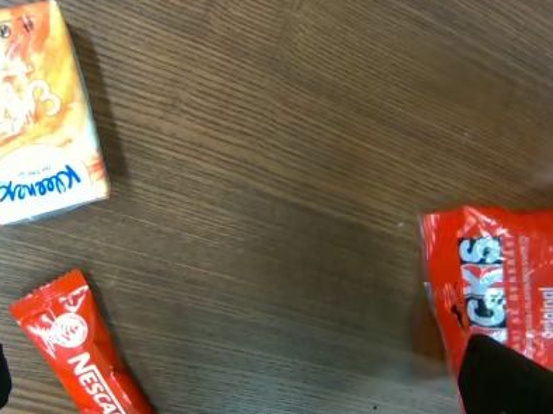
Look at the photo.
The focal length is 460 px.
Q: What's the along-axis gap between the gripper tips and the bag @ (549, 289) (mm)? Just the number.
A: 110
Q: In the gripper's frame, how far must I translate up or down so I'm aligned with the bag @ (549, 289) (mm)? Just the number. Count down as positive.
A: +66
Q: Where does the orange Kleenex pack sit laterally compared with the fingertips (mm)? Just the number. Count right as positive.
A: -81
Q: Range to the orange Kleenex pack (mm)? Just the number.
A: 160
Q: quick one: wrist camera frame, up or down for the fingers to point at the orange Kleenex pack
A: up
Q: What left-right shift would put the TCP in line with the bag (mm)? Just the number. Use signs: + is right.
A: +156
